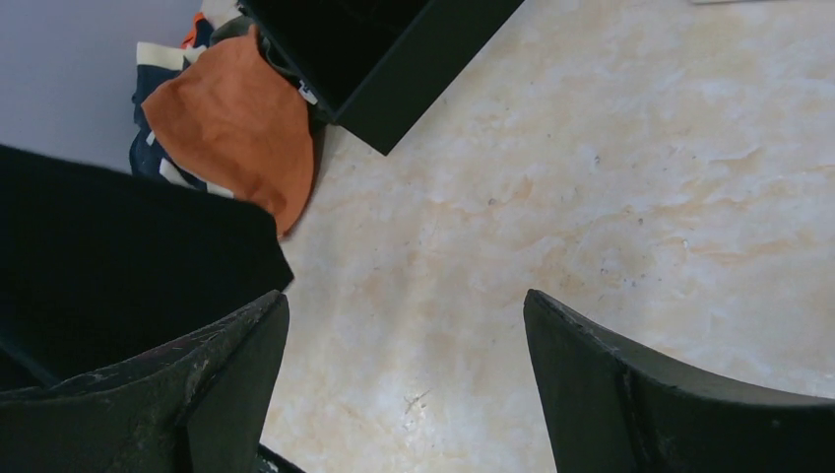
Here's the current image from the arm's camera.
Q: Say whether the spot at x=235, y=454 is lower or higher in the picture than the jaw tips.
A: lower
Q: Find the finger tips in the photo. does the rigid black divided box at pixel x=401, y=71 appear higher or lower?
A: higher
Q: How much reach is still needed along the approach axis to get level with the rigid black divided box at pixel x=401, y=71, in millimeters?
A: about 264 mm
